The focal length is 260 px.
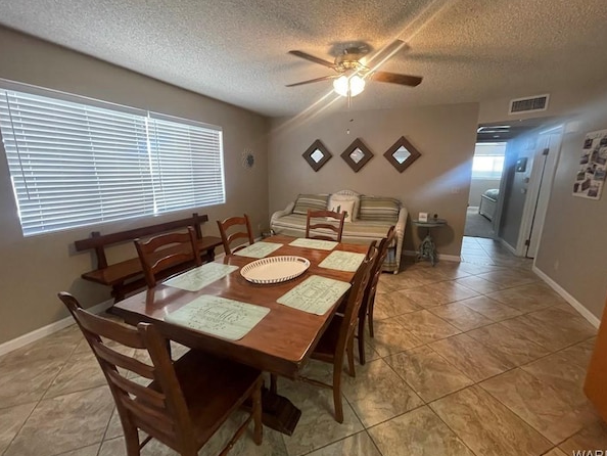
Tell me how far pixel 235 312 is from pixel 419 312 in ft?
6.73

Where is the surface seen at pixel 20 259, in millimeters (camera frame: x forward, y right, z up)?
(2085, -2194, -242)

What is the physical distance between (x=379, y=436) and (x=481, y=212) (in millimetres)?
8305

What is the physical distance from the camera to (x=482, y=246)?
4790 millimetres

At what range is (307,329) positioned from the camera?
1084 mm

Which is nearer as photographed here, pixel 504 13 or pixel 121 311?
pixel 121 311

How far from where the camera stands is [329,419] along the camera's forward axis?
1502 mm

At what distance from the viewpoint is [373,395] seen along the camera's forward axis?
65.2 inches

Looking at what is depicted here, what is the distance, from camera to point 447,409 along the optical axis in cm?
155

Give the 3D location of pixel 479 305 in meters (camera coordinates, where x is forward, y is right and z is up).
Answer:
(2.71, 1.85, -0.81)

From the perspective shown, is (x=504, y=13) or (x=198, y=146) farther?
(x=198, y=146)

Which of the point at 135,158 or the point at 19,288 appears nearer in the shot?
the point at 19,288

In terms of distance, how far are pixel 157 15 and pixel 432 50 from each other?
6.62ft

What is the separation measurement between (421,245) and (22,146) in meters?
4.51

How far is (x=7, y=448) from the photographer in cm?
138

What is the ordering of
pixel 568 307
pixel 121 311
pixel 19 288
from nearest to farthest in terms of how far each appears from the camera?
pixel 121 311, pixel 19 288, pixel 568 307

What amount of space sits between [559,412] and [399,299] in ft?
4.75

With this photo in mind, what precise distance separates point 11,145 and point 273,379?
2.52 metres

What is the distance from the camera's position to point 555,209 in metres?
3.14

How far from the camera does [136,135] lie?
2806 mm

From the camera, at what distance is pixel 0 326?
2.03 m

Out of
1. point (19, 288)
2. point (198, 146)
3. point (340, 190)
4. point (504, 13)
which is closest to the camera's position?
point (504, 13)

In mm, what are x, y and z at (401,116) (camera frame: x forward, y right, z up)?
(4045, 1536, 1754)
